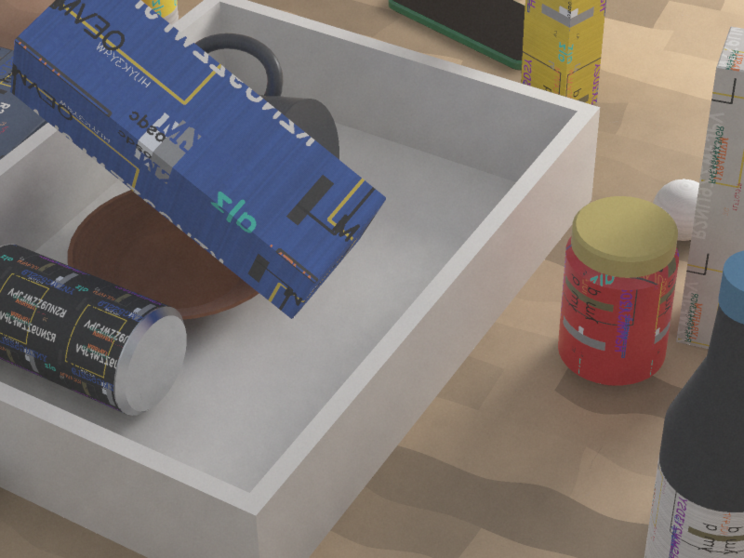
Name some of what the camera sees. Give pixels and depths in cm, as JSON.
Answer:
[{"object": "box", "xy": [194, 143], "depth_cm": 88.9}, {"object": "jar", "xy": [618, 290], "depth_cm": 90.8}]

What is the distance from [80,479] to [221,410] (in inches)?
4.53

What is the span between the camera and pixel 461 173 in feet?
3.672

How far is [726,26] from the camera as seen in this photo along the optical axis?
1.265 metres

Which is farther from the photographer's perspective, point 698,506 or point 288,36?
point 288,36

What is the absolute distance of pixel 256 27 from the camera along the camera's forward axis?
115.4cm

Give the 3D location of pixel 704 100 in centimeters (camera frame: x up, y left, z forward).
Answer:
(12.9, -24.2, 118.8)

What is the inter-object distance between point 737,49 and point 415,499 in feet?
0.981

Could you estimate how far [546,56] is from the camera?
1.152 meters

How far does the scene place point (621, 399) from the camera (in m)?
0.954

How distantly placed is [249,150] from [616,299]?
0.220m

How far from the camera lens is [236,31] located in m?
1.166

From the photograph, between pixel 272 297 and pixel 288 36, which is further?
pixel 288 36

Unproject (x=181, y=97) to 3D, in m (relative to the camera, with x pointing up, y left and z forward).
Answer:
(0.100, 0.104, 0.896)

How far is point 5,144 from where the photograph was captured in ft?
3.459

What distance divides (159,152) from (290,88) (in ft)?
0.993

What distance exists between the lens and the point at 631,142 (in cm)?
114.9

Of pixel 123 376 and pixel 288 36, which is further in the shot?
pixel 288 36
